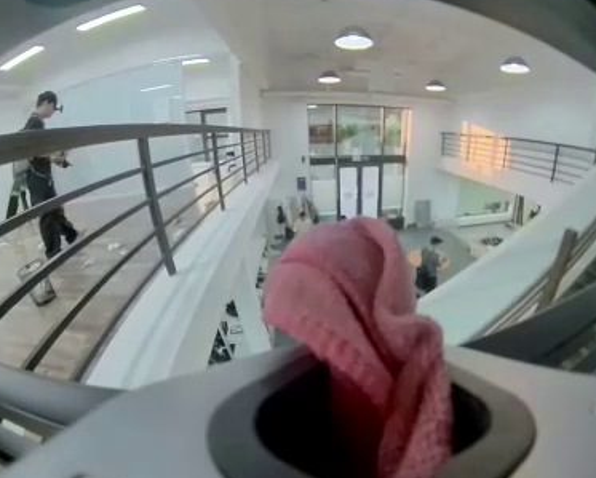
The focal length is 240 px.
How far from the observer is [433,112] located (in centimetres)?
665.8

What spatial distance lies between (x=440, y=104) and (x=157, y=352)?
9.24m

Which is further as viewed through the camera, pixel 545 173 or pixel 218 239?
pixel 545 173

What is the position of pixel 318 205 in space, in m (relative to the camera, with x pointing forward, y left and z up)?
(8.231, -0.692, 1.157)

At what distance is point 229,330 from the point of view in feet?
12.36

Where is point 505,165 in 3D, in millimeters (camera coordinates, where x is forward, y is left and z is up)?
(4383, -5107, 1839)

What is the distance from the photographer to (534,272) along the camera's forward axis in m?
1.95

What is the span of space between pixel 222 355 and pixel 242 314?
4.933 ft

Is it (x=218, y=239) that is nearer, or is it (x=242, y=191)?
(x=218, y=239)

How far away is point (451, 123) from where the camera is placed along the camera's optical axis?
6.42 m

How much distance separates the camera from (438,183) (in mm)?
7699

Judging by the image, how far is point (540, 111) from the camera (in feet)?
10.08

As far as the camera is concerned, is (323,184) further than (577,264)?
Yes

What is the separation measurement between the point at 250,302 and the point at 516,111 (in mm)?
6938

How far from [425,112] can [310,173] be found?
14.762 ft

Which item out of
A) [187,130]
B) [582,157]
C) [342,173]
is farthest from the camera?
[342,173]

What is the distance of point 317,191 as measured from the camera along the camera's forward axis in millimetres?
8024

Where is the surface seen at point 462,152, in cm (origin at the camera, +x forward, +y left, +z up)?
(600.8, -501.7, 271.4)

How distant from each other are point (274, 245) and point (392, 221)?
14.155ft

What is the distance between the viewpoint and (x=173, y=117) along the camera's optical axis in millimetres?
3962

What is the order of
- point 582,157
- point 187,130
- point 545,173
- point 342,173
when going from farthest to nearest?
point 342,173
point 545,173
point 582,157
point 187,130

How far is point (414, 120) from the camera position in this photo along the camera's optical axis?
6.83 metres

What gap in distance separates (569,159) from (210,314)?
243.90 inches
